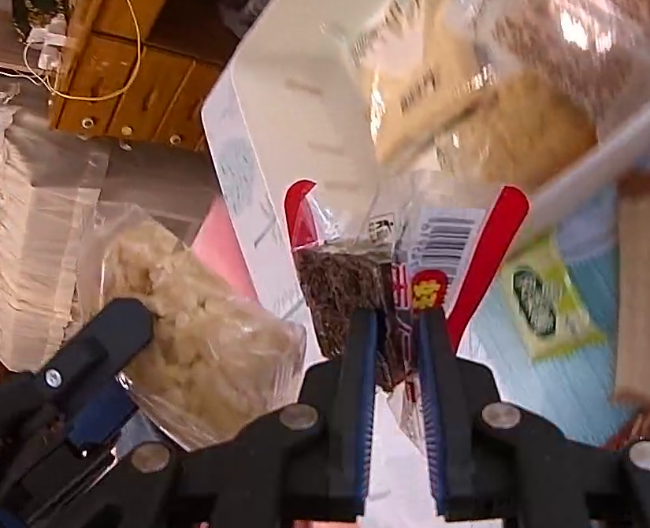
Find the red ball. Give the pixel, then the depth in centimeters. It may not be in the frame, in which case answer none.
none
